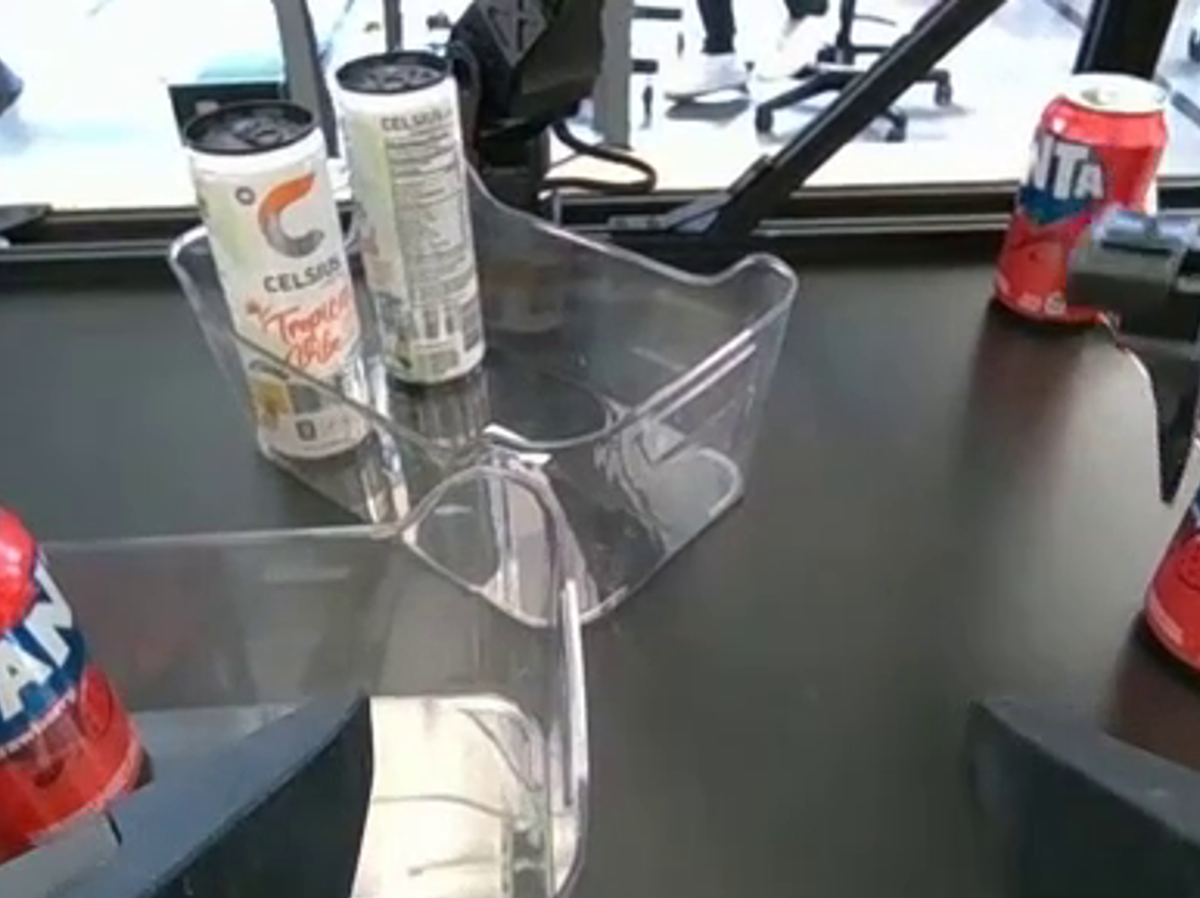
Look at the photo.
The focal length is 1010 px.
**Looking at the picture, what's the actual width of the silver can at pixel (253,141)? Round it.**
The silver can at pixel (253,141): about 5 cm.

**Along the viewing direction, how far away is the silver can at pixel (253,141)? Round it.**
Estimated at 41 cm.

